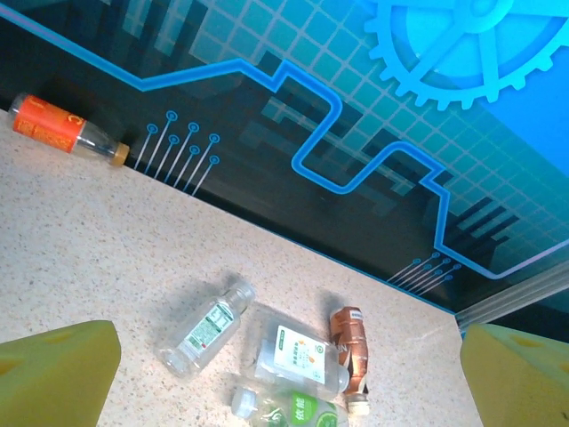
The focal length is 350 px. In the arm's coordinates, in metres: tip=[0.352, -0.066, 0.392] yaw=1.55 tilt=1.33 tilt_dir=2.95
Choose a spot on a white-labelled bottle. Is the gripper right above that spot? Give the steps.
White-labelled bottle: pixel (190, 347)
Where the gripper would land: below the picture
Offset right in the picture: about 0.076 m
Offset up in the picture: about 0.139 m
Picture right, in the arm's axes = (cos(yaw), sin(yaw)) = (cos(1.55), sin(1.55)) = (0.021, 1.000)
Picture up, in the arm's axes = (-sin(yaw), cos(yaw)) = (-1.000, 0.021)
Move = offset right * picture right + offset up * picture up = 0.076 * (0.021, 1.000) + 0.139 * (-1.000, 0.021) = (-0.137, 0.079) m
Target = tip + move = (0.352, -0.066) + (-0.137, 0.079) = (0.215, 0.013) m
Distance to move = sqrt((-0.137)^2 + 0.079^2) = 0.158 m
Lined up (within 0.02 m)? 0.158 >= 0.02, so no
